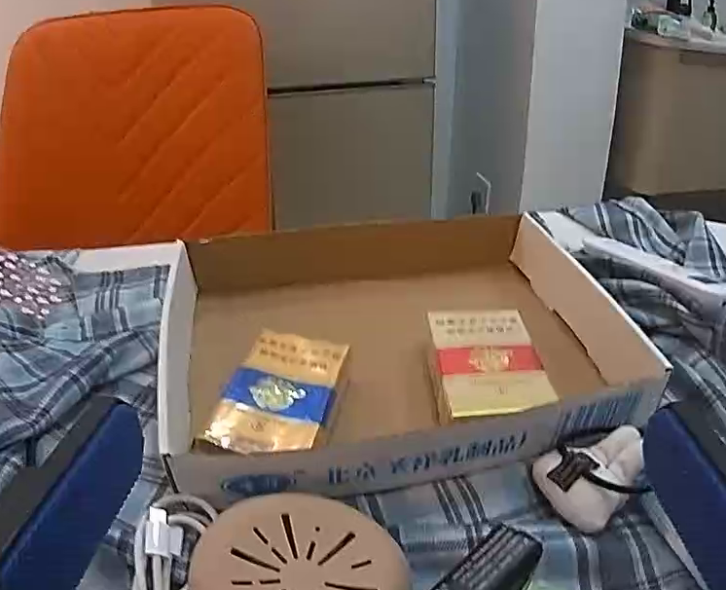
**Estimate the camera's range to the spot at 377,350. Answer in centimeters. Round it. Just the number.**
35

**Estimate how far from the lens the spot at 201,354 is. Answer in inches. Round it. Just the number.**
13

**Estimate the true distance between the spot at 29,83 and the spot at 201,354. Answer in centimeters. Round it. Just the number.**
49

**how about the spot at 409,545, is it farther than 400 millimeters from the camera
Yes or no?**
no

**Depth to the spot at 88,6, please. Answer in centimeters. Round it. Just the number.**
127

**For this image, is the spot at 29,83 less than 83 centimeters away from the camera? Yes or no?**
yes

